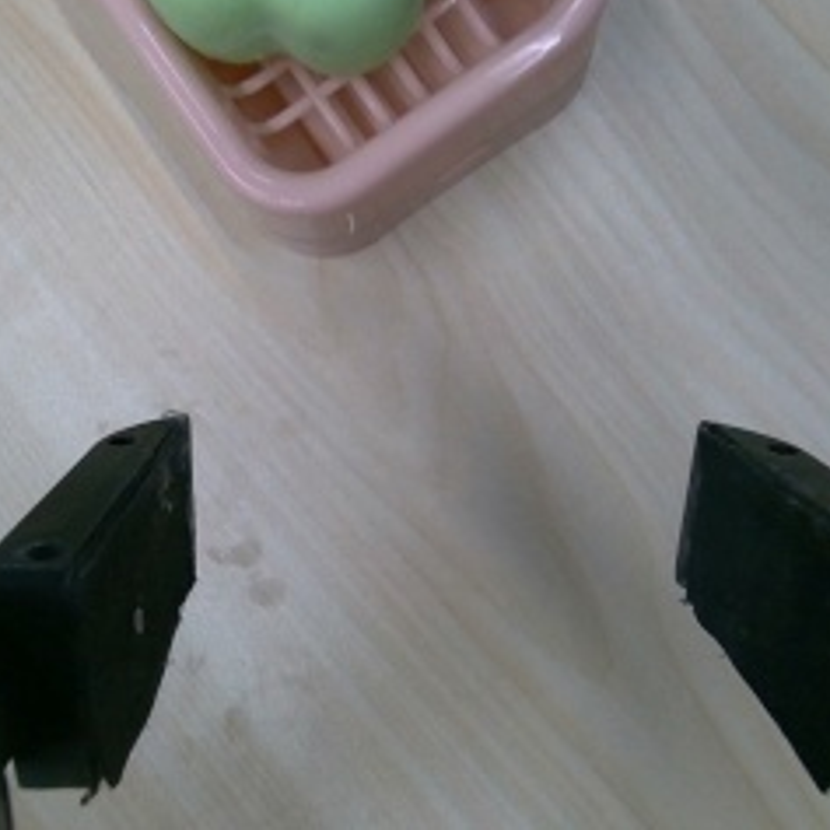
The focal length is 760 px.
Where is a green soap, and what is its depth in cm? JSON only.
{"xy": [341, 29], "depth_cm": 12.8}
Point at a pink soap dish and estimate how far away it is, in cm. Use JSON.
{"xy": [334, 152], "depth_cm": 15.6}
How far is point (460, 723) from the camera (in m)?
0.173
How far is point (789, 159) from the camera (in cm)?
16.2
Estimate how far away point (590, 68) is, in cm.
16.7
